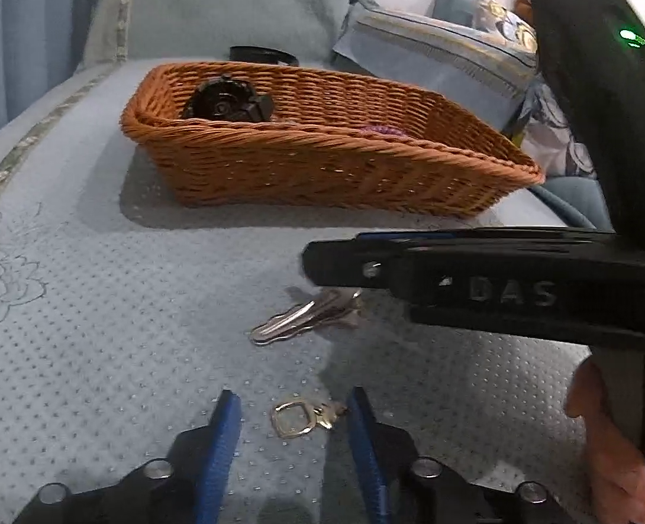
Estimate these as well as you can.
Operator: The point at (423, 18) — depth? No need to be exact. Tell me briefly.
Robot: I'd say 756 millimeters.
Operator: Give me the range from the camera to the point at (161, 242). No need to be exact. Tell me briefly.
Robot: 180 millimeters or so.
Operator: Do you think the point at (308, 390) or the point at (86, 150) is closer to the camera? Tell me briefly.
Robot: I'd say the point at (308, 390).
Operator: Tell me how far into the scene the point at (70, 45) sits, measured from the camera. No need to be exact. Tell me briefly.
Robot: Estimated at 736 millimeters.
